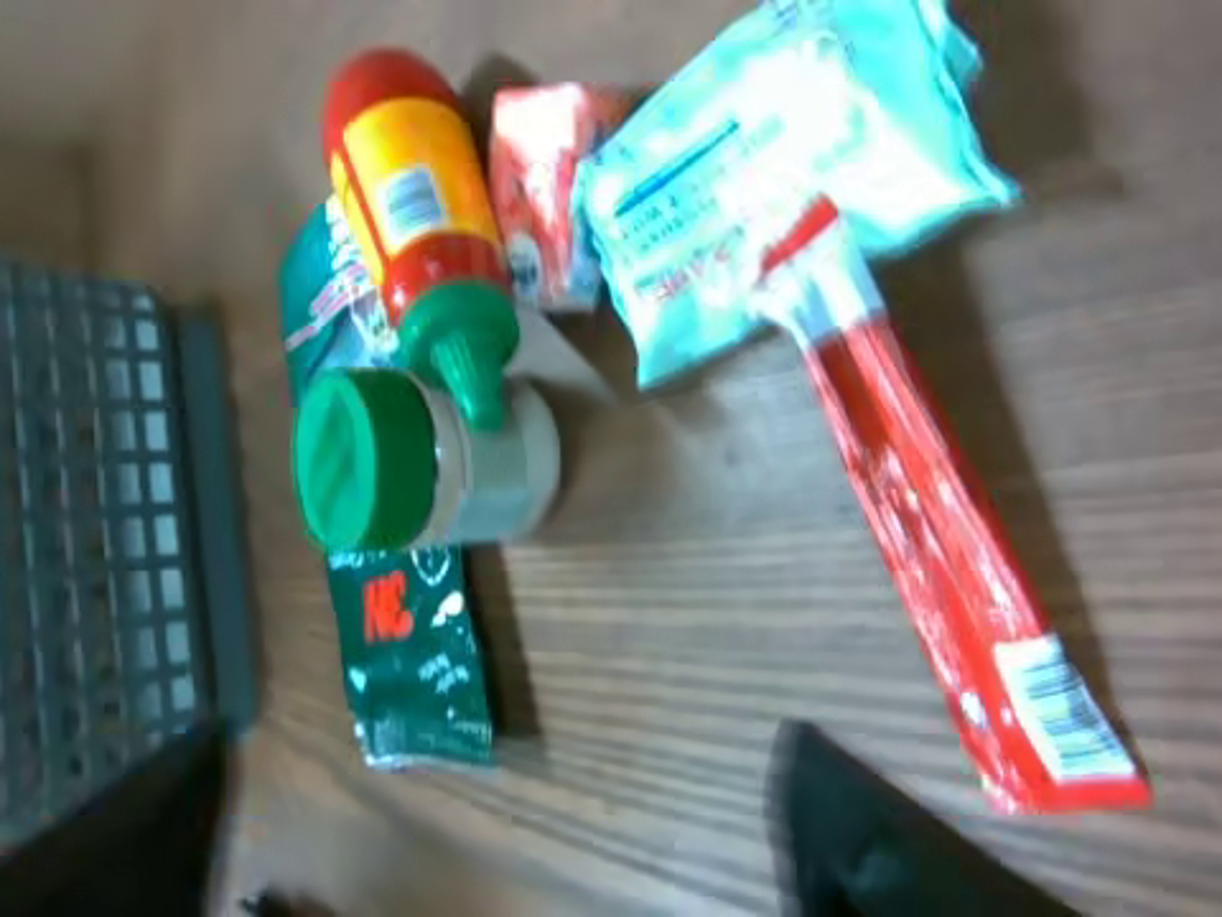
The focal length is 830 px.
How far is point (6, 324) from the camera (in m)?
0.53
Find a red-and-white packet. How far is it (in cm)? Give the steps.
Position in the image: (1047, 750)
Opposite edges: (772, 244), (1078, 809)
Size in pixels = √((1078 - 772)² + (809 - 244)²) = 643 px
Actual size ≈ 14.8 cm
Distance from the camera = focal length · actual size / size in pixels = 830 · 14.8 / 643 = 19.1 cm
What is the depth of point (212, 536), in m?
0.58
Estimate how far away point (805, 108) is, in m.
0.20
